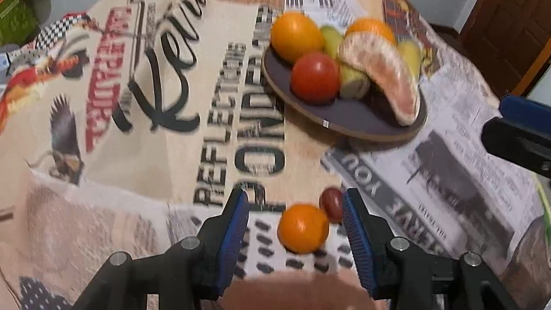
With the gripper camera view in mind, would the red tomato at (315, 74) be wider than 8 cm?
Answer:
no
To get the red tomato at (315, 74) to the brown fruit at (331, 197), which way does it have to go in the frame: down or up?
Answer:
down
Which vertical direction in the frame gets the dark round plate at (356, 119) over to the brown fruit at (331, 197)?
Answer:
down
